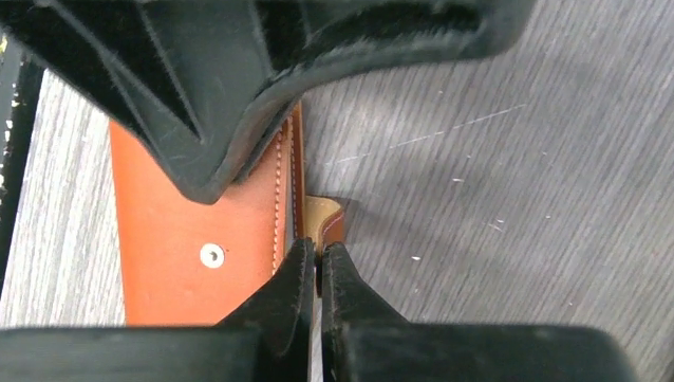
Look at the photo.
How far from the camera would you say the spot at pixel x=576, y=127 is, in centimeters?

The spot at pixel x=576, y=127 sits about 16.1 centimeters away.

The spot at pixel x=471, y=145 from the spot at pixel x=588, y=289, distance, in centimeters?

My estimate is 7.0 centimeters.

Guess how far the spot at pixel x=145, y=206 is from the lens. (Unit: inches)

I'd say 6.2 inches.

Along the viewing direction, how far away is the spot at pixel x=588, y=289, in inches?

Close to 6.8 inches.

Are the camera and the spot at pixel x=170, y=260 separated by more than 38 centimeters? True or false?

false

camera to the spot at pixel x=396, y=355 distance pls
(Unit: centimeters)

The camera is 3.3 centimeters from the spot at pixel x=396, y=355.

